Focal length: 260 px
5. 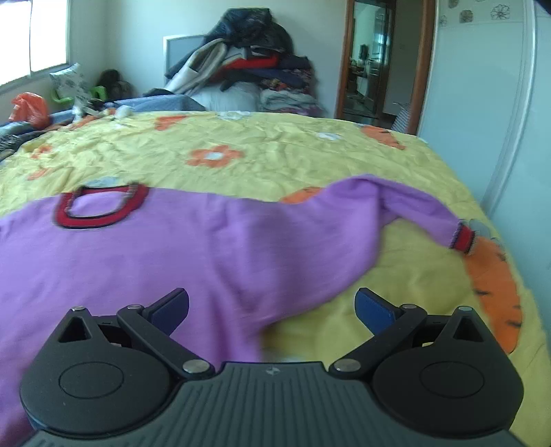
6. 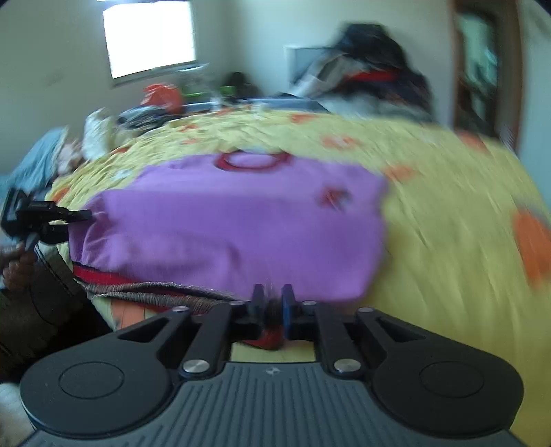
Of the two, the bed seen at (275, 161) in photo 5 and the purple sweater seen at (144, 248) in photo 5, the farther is the bed.
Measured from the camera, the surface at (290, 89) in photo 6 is 265.9 centimetres away.
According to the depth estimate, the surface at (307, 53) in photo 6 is 227.8 centimetres from the camera.
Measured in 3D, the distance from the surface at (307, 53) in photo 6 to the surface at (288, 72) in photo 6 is 38.1 centimetres.
